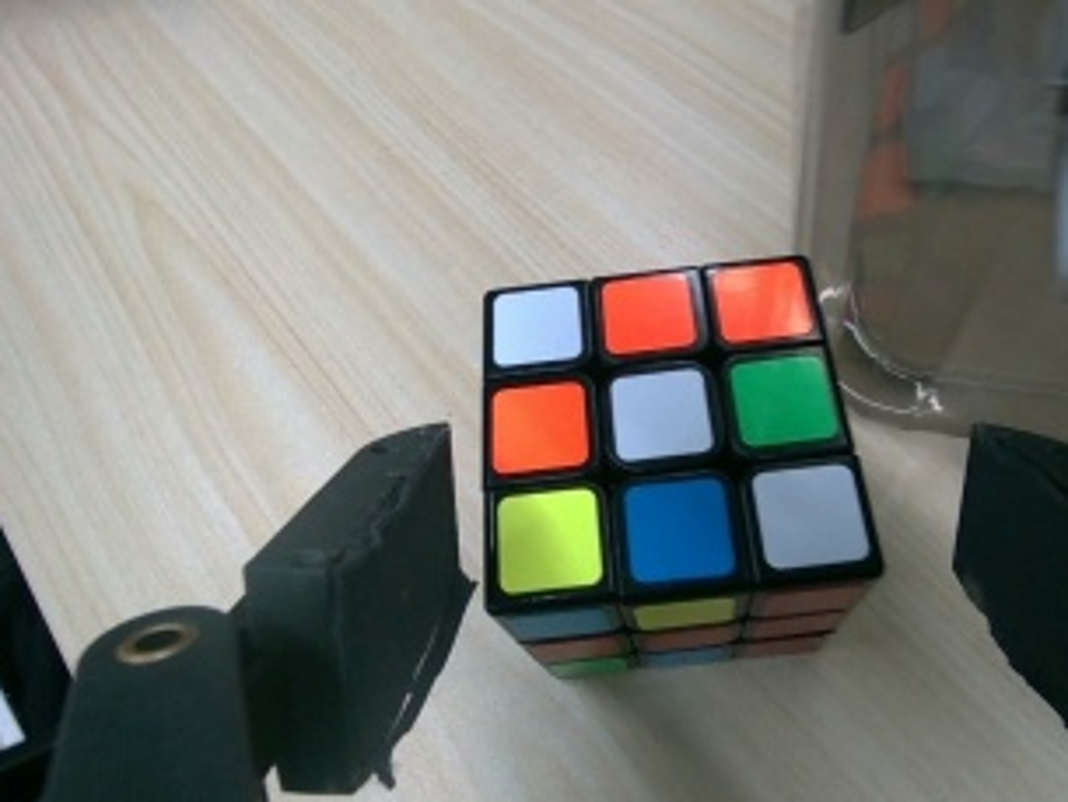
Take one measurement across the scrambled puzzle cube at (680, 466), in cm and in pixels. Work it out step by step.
Actual size ≈ 5.4 cm
Edges: (487, 487), (849, 449)
Size in the image = sqrt((849 - 487)^2 + (487 - 449)^2) = 364 px
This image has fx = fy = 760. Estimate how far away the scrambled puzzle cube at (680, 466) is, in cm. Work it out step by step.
Depth = focal length * actual size / size in the image = 760 * 5.4 / 364 = 11.3 cm
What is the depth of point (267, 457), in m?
0.182
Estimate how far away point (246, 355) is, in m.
0.196
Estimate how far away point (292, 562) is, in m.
0.067
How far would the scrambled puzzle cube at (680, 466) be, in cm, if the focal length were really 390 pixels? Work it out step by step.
Depth = focal length * actual size / size in the image = 390 * 5.4 / 364 = 5.8 cm
